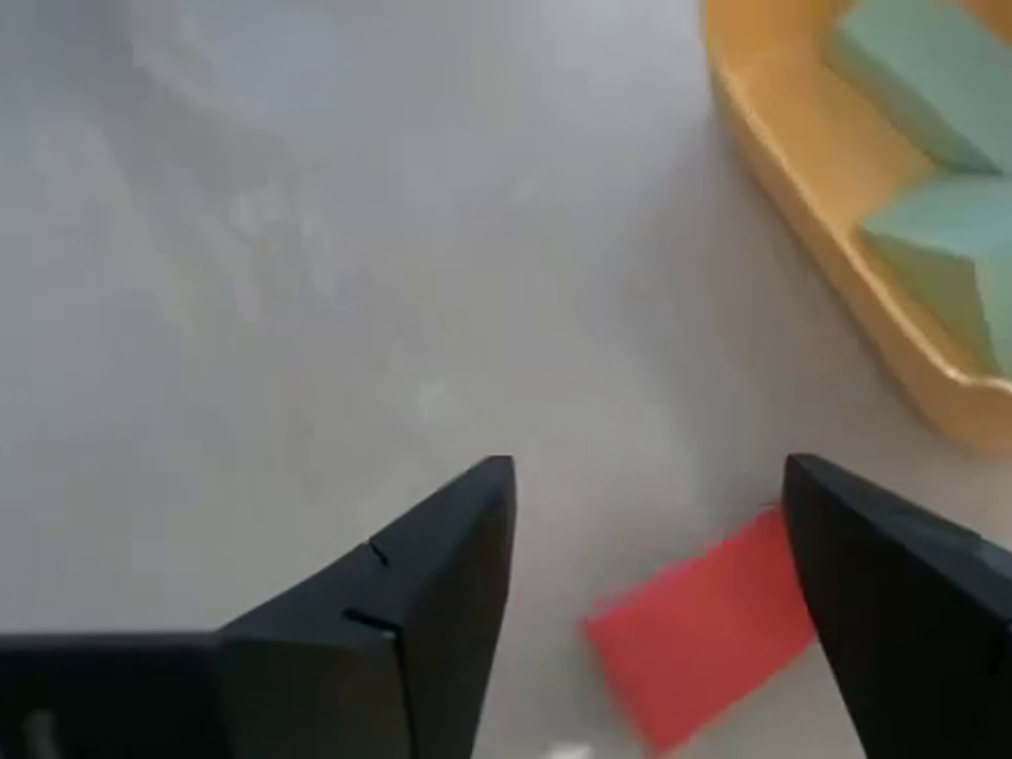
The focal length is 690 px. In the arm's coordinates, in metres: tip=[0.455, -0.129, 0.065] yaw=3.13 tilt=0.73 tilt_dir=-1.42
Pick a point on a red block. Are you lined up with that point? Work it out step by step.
Red block: at (701, 620)
Spot straight below the gripper: (678, 540)
Offset right in the image ≈ 0.005 m
Offset up in the image ≈ -0.020 m
Image right, in the arm's axes = (cos(yaw), sin(yaw)) = (cos(3.13), sin(3.13)) = (-1.000, 0.012)
Image up, in the arm's axes = (-sin(yaw), cos(yaw)) = (-0.012, -1.000)
Move = offset right × image right + offset up × image up = 0.005 × (-1.000, 0.012) + (-0.020) × (-0.012, -1.000) = (-0.005, 0.020) m
Goal = tip + move = (0.455, -0.129) + (-0.005, 0.020) = (0.450, -0.109) m
Distance to move = √((-0.005)² + 0.020²) = 0.021 m
Lined up (within 0.02 m)? 0.021 ≥ 0.02, so no
